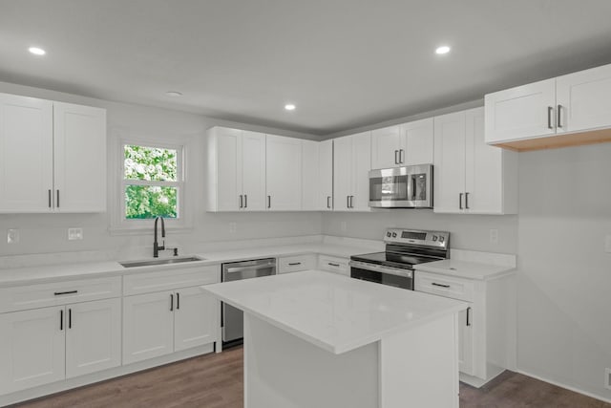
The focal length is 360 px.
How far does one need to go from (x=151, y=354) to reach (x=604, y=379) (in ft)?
12.1

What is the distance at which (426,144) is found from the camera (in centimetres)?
355

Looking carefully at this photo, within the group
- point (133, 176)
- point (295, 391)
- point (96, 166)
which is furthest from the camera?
point (133, 176)

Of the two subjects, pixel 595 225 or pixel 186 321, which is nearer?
pixel 595 225

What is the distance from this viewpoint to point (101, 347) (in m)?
2.96

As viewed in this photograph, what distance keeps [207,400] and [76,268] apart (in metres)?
1.58

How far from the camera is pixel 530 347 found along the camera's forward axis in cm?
313

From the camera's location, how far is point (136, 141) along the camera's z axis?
376 cm

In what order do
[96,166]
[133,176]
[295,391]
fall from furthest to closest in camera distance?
[133,176] > [96,166] > [295,391]

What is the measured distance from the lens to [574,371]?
9.43 ft

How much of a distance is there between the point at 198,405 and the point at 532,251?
3026 millimetres

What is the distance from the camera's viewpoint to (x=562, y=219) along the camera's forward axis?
2.95 meters

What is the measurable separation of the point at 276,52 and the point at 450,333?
2.05 m

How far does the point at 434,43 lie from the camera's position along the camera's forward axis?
2.28 metres

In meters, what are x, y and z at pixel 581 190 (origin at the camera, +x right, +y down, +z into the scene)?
(2.19, -0.11, 2.84)

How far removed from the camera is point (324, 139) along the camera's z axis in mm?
5395

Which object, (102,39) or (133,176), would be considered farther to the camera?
(133,176)

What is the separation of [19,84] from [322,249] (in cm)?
339

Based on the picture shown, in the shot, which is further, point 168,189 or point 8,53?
point 168,189

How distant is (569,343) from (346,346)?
2616 millimetres

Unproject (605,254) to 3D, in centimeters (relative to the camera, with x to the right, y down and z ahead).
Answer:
(229, 39, 273)

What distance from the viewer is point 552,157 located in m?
3.01

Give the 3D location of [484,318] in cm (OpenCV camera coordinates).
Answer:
(144, 92, 288)
